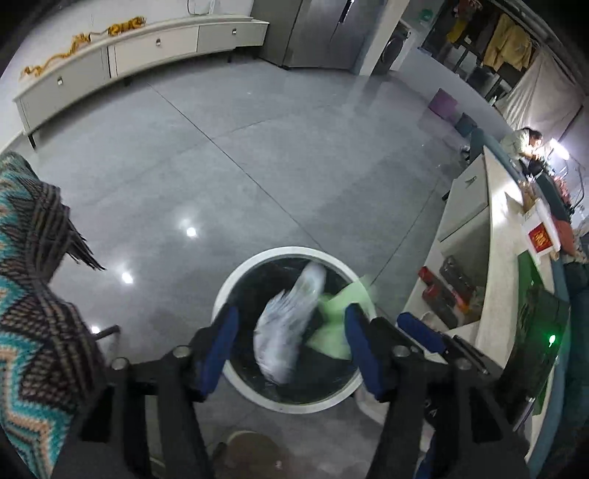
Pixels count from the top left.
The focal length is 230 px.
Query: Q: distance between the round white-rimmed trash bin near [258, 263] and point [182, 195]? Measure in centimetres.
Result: 47.2 centimetres.
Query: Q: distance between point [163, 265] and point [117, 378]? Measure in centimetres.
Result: 55.5 centimetres.
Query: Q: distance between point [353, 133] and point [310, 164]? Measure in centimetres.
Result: 45.4 centimetres.
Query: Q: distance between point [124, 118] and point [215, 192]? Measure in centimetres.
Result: 74.8 centimetres.
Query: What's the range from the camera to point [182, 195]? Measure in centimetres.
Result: 64.4 centimetres.
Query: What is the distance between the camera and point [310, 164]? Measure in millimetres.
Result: 855 millimetres.
